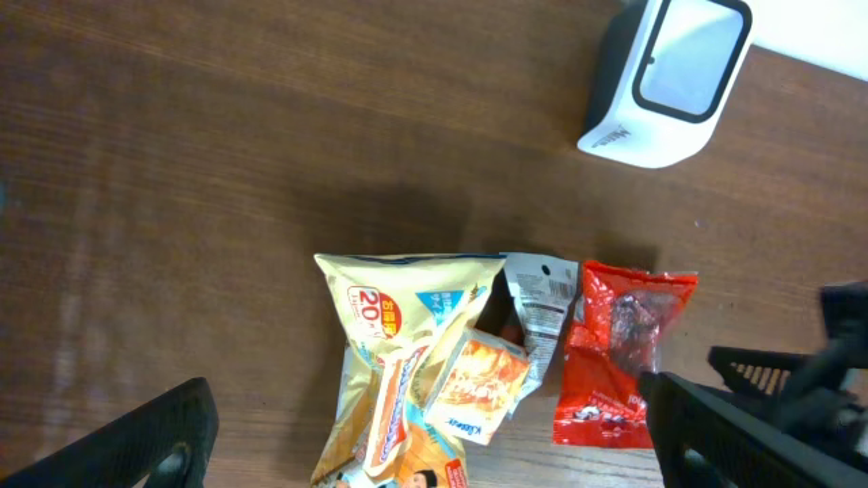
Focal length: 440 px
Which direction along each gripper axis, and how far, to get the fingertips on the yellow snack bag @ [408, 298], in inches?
left by 0.6, down by 3.3, forward by 6.7
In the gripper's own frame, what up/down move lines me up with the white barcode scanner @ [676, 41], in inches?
up by 2.6
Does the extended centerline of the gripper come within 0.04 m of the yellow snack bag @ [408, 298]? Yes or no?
No
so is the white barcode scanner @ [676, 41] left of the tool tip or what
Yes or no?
No
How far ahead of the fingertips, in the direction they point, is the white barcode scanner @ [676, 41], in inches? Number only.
10.9
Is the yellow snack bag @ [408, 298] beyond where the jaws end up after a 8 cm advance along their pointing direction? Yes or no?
Yes
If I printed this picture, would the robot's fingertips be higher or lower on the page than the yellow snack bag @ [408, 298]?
Lower
